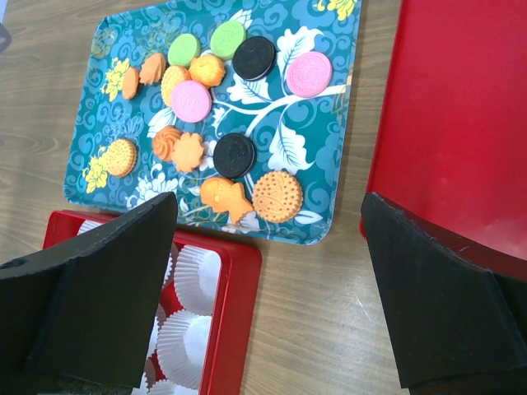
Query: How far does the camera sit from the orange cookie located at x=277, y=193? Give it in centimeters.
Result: Roughly 29.4 cm.
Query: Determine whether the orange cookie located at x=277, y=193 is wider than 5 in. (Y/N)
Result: N.
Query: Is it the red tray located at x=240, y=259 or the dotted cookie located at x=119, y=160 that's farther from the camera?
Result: The dotted cookie is further away.
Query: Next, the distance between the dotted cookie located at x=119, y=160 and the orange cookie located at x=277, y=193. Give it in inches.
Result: Just about 8.6 in.
